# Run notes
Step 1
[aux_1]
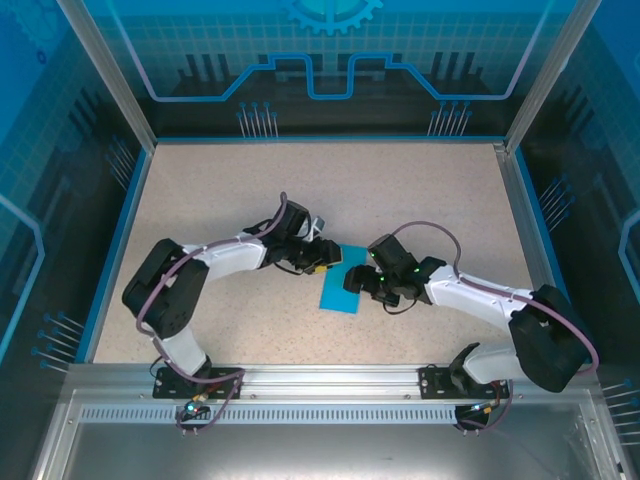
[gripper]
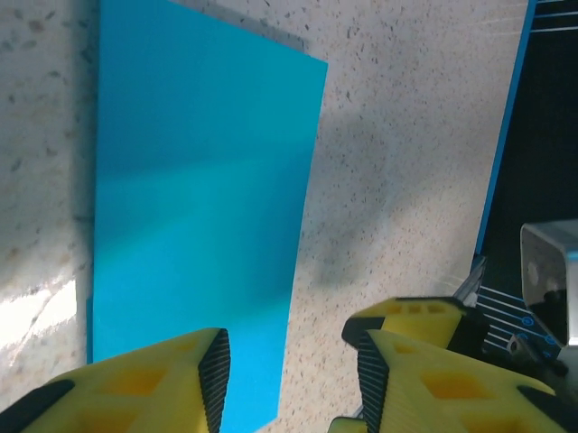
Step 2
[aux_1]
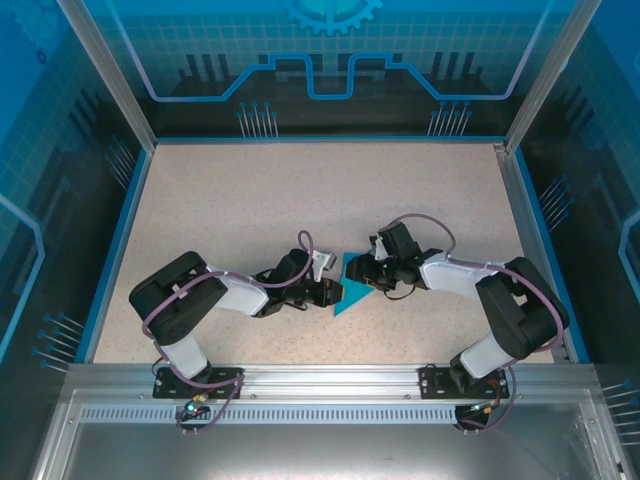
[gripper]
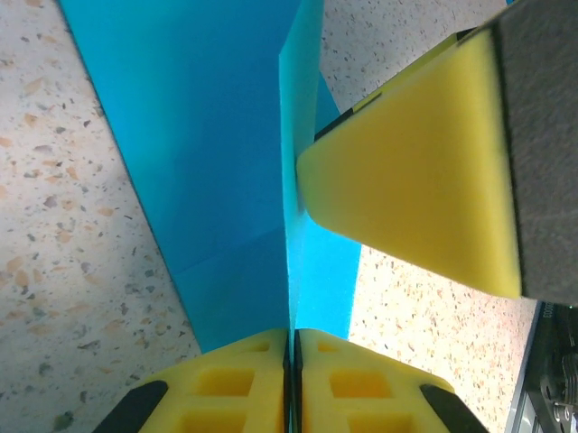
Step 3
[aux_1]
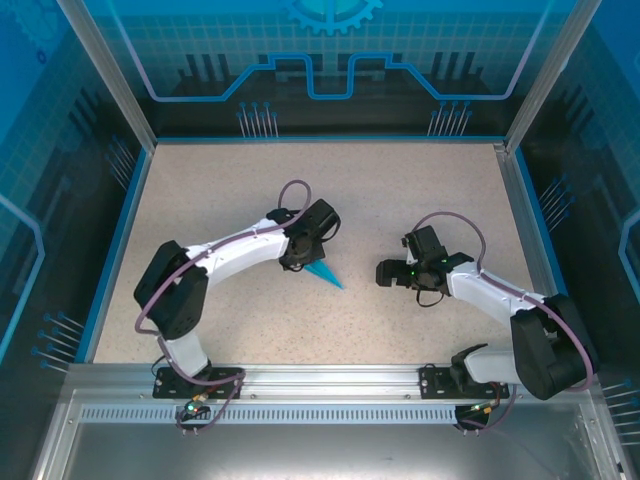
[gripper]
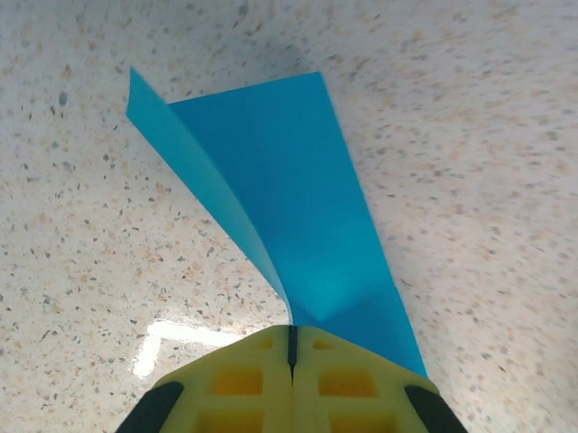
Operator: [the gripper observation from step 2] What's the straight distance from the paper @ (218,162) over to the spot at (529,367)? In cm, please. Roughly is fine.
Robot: Approximately 29 cm.
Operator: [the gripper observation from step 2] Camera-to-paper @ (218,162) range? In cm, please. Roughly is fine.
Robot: It's about 10 cm away.
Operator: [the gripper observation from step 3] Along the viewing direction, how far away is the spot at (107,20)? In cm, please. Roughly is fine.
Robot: About 15 cm.
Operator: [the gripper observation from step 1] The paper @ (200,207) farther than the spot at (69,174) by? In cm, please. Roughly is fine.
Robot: 3 cm, approximately.
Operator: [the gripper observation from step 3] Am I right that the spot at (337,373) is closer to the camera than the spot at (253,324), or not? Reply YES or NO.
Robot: YES.
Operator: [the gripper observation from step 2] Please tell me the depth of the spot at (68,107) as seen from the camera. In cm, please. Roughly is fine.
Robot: Roughly 9 cm from the viewpoint.
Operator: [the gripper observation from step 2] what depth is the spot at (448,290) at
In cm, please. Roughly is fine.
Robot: Roughly 20 cm.
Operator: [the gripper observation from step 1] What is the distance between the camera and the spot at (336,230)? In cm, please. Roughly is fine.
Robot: It's about 23 cm away.
